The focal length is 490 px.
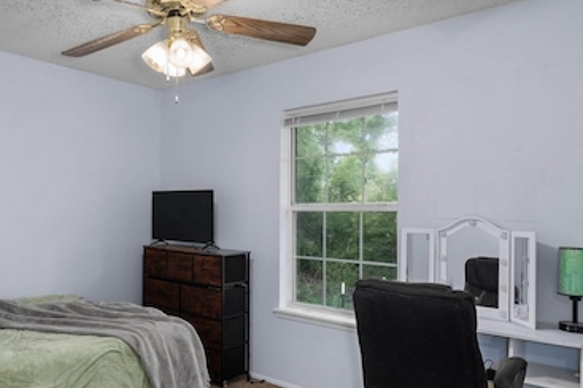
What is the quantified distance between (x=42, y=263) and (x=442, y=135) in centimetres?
308

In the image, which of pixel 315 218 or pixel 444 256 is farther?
pixel 315 218

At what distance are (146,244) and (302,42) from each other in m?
2.75

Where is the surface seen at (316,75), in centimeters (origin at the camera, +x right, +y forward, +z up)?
(16, 378, 87)

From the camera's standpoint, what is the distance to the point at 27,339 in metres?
2.39

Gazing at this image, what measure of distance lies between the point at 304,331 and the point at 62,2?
2.75m

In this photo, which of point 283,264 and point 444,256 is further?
point 283,264

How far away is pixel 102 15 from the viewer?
294 centimetres

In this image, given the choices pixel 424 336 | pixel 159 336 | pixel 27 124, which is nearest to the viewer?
pixel 424 336

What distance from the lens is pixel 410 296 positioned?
2065mm

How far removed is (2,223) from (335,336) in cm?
262

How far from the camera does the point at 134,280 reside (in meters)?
4.41

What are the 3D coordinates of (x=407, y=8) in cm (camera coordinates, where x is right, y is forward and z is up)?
(65, 310, 107)

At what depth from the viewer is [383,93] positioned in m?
3.50

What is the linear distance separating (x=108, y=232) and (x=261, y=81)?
186cm

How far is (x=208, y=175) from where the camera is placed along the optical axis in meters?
4.32

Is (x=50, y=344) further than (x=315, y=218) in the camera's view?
No

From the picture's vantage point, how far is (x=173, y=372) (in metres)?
2.69

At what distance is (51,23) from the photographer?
3.02 metres

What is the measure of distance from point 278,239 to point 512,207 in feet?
5.31

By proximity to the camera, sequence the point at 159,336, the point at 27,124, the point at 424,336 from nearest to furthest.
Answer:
the point at 424,336 → the point at 159,336 → the point at 27,124

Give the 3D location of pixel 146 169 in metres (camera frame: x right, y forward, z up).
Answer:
(-1.39, 4.59, 0.23)

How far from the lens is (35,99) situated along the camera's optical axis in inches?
146
